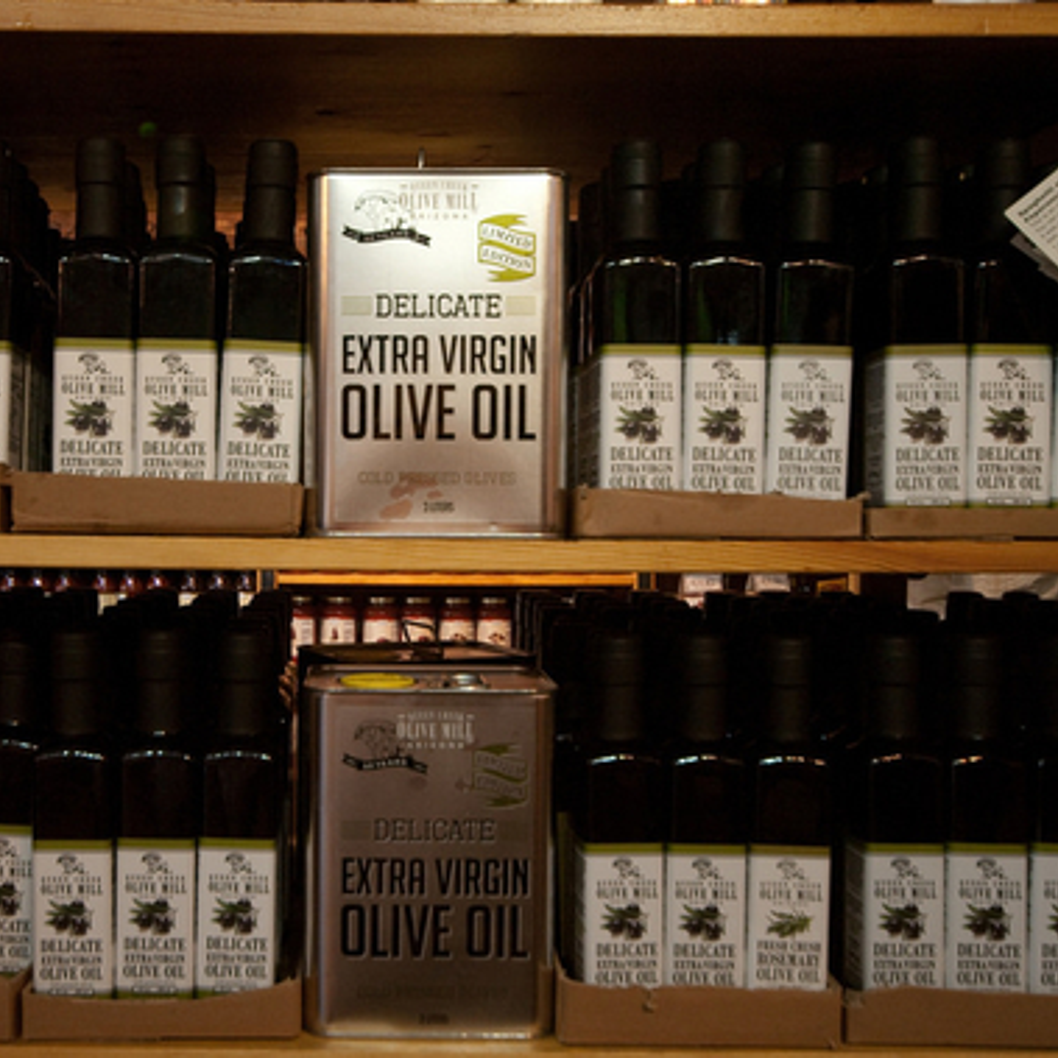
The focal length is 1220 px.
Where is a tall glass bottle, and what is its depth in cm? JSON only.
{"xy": [917, 347], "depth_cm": 77.8}
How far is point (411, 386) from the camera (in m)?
0.785
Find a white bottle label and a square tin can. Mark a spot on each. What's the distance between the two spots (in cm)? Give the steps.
White bottle label: at (1009, 425), depth ≈ 78.0 cm
Square tin can: at (428, 850), depth ≈ 77.4 cm
Offset in the image plane ≈ 46.1 cm
Depth offset = 78.0 - 77.4 = 0.6 cm
Total distance = √(offset in the image plane² + depth offset²) = √(46.1² + 0.6²) = 46.1 cm
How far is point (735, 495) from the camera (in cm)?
75.9
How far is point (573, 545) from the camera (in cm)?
75.7
